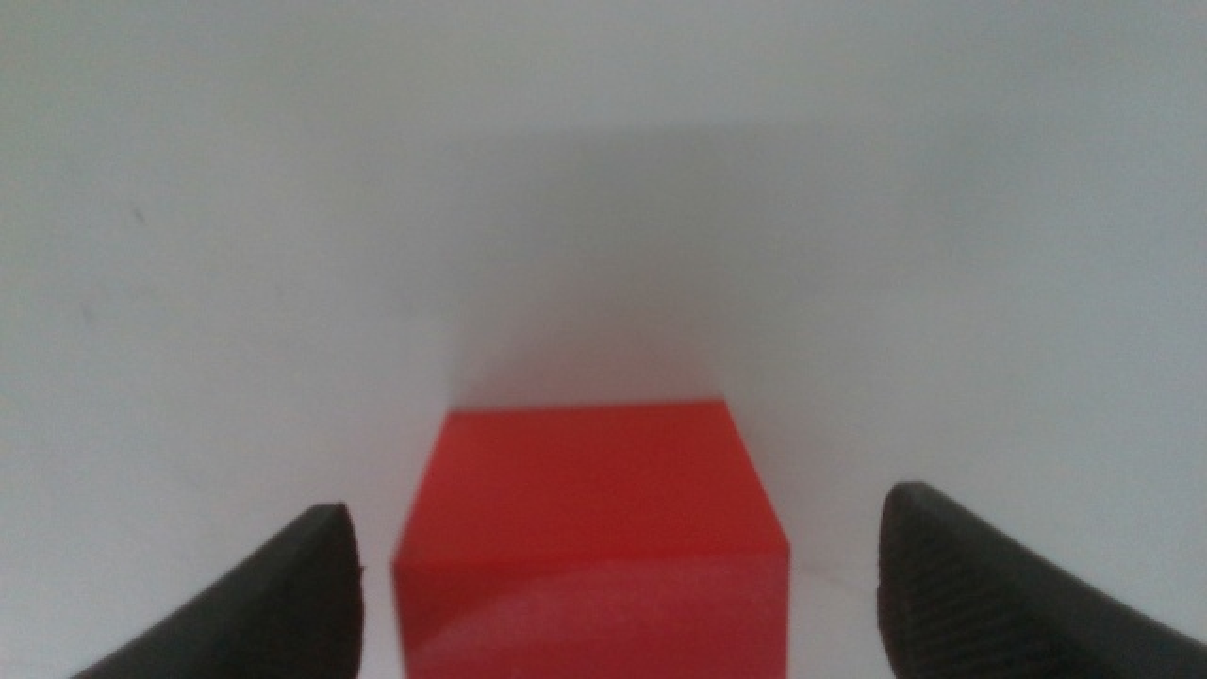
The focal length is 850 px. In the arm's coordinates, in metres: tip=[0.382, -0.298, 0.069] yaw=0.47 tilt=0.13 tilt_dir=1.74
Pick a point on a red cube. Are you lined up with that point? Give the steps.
Red cube: pixel (589, 532)
Spot straight below the gripper: (639, 548)
Gap right in the image ~ -0.008 m
Gap up in the image ~ 0.005 m
Image right, in the arm's axes = (cos(yaw), sin(yaw)) = (cos(0.47), sin(0.47)) = (0.892, 0.453)
Image up, in the arm's axes = (-sin(yaw), cos(yaw)) = (-0.453, 0.892)
Move = gap right * image right + gap up * image up = -0.008 * (0.892, 0.453) + 0.005 * (-0.453, 0.892) = (-0.009, 0.001) m
New position = tip + move = (0.382, -0.298) + (-0.009, 0.001) = (0.373, -0.297) m
Distance to move = sqrt((-0.009)**2 + 0.001**2) = 0.009 m
Lined up (within 0.02 m)? 0.009 < 0.02, so yes
